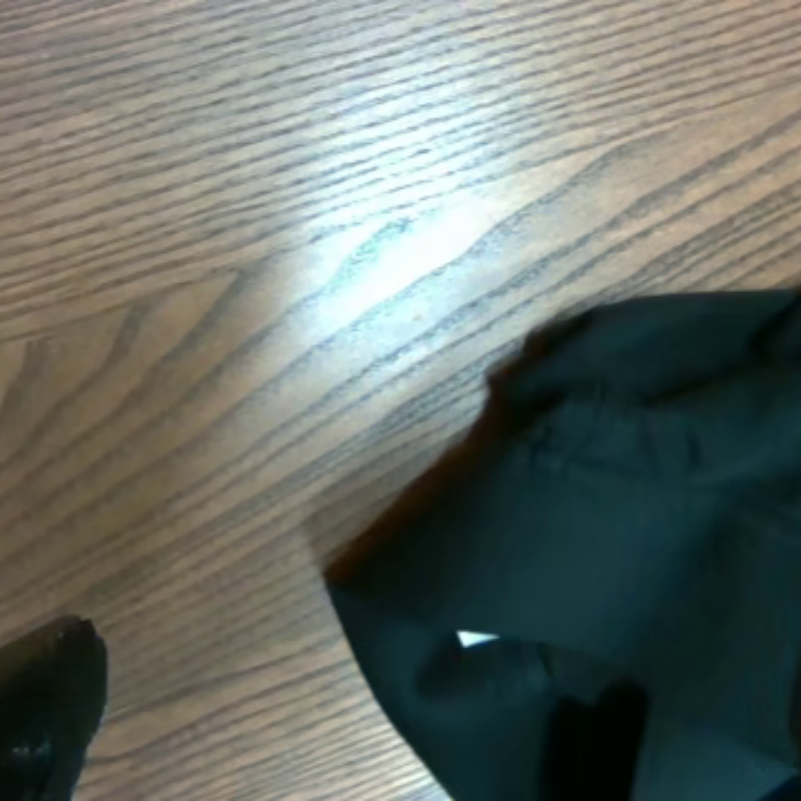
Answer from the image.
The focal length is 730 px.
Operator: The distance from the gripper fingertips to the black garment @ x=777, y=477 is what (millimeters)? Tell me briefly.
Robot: The black garment is 196 mm away.
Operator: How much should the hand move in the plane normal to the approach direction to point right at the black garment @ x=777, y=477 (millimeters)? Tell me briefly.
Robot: You'd move 115 mm right and 63 mm down.
